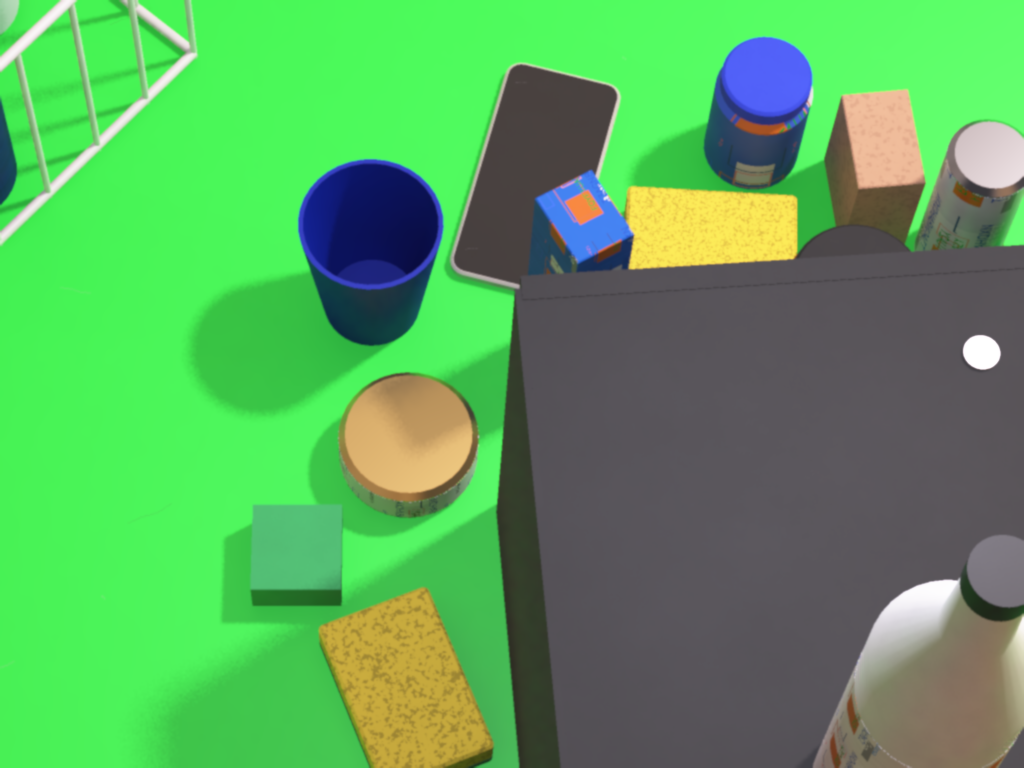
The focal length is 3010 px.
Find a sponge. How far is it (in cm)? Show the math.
Location: (405, 686)
Opposite edges: (349, 716), (462, 670)
Apparent span = sqrt((462 - 349)^2 + (716 - 670)^2) = 122 px
Real span: about 7.1 cm
Distance = focal length * real span / apparent span = 3010 * 7.1 / 122 = 175.2 cm
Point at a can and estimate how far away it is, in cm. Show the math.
Location: (408, 444)
Opposite edges: (408, 372), (408, 517)
Apparent span = 517 - 372 = 145 px
Real span: about 8.9 cm
Distance = focal length * real span / apparent span = 3010 * 8.9 / 145 = 184.8 cm
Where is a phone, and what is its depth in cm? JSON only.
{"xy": [528, 163], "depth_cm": 192.5}
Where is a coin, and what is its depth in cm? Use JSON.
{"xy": [981, 353], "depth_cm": 154.0}
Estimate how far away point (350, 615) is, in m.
1.778
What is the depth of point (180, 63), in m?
1.946
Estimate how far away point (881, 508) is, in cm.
150.6
